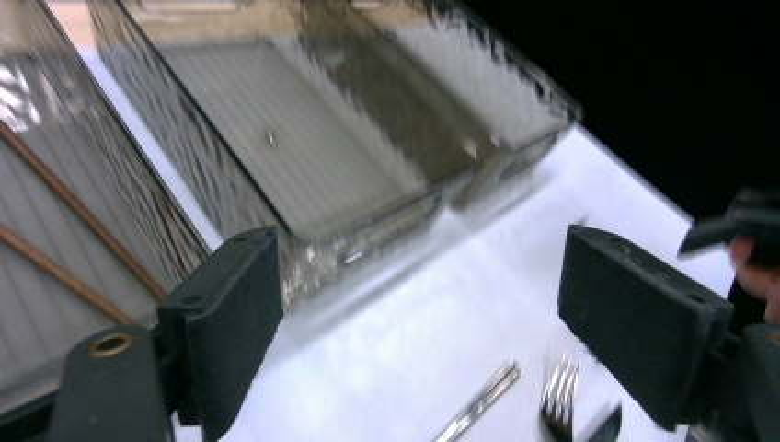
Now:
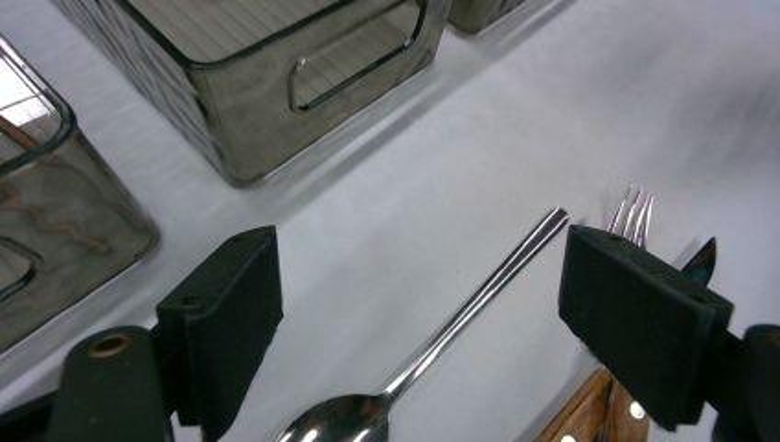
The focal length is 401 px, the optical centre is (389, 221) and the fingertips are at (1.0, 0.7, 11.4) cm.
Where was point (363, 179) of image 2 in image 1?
[371, 318]
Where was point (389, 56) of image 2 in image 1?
[406, 230]
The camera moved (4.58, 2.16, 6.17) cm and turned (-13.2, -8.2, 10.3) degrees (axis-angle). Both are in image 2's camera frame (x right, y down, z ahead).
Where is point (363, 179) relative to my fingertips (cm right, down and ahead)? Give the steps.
Same point in image 1: (371, 318)
Lens distortion: small
With the camera's turn undone = (371, 318) rotated by (13.2, 8.2, -10.3) degrees = (437, 221)
Parallax in x = 437 − 363 = 74 px
Pixels from centre = 437 − 389 = 48 px
Depth = (focal length × move right − pixels from centre × move ahead) / parallax = (401 × 4.58 − 48 × 6.17) / 74 = (1836.58 − 296.16) / 74 = 1540.42 / 74 = 20.8 cm
Right of the camera = (x − centre x) × depth / focal length = (363 − 389) × 20.8 / 401 = -1.3 cm
Down from the camera = (y − centre y) × depth / focal length = (179 − 221) × 20.8 / 401 = -2.2 cm
Offset = (right, down, depth) − fingertips = (-1.3, -2.2, 20.8) − (1.0, 0.7, 11.4) = (-2.3, -2.9, 9.4) cm
Between the fingers? no
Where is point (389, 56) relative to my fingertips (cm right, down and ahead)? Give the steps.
Same point in image 1: (406, 230)
Lens distortion: small
With the camera's turn undone = (406, 230) rotated by (13.2, 8.2, -10.3) degrees = (458, 127)
Parallax in y = 127 − 56 = 71 px
Pixels from centre = 127 − 221 = -94 px
Depth = (focal length × move down − pixels from centre × move ahead) / parallax = (401 × 2.16 − (-94) × 6.17) / 71 = (866.16 − (-579.98)) / 71 = 1446.14 / 71 = 20.4 cm
Right of the camera = (x − centre x) × depth / focal length = (389 − 389) × 20.4 / 401 = 0.0 cm
Down from the camera = (y − centre y) × depth / focal length = (56 − 221) × 20.4 / 401 = -8.4 cm
Offset = (right, down, depth) − fingertips = (0.0, -8.4, 20.4) − (1.0, 0.7, 11.4) = (-1.0, -9.1, 9.0) cm
Between the fingers? no
